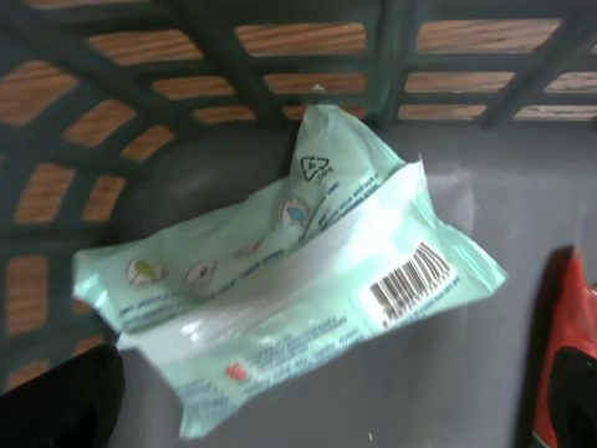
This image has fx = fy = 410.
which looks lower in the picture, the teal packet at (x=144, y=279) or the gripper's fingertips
The gripper's fingertips.
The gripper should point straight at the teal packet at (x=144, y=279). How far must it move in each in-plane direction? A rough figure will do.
Left: 0.06 metres, then up: 0.00 metres.
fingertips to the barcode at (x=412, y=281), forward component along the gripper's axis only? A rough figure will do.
About 0.03 metres.
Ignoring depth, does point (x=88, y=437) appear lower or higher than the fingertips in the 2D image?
Lower.
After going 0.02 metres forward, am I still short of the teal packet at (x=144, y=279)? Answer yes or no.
Yes.
